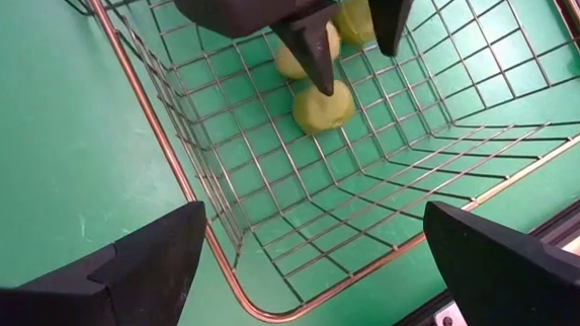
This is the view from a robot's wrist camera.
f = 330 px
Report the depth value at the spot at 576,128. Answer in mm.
366 mm
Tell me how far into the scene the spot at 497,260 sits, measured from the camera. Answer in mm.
74 mm
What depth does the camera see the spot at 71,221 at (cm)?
25.9 cm
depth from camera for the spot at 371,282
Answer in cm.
30.0 cm
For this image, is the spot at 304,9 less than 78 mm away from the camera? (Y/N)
N
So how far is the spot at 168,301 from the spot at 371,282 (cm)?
25.5 cm
